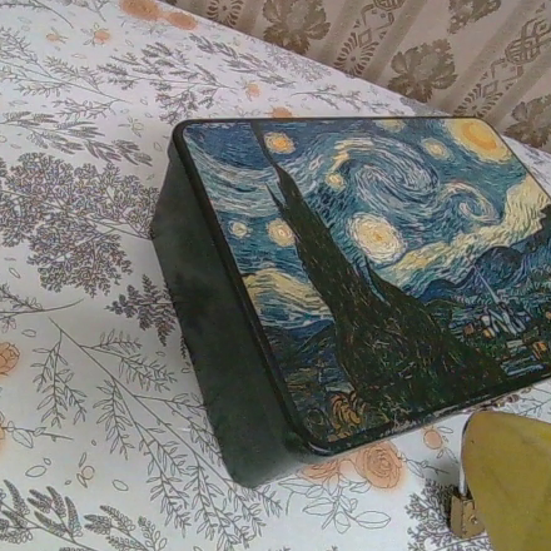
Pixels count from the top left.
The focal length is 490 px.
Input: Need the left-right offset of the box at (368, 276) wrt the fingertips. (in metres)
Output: Right by 0.074 m
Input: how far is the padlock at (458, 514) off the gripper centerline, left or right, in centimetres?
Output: Right by 13.1 cm
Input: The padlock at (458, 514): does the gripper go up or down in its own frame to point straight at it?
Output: Down
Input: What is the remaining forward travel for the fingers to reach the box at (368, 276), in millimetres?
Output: 140 mm
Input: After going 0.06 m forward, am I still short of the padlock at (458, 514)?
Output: Yes
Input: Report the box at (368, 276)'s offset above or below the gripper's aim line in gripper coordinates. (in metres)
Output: Down by 0.036 m
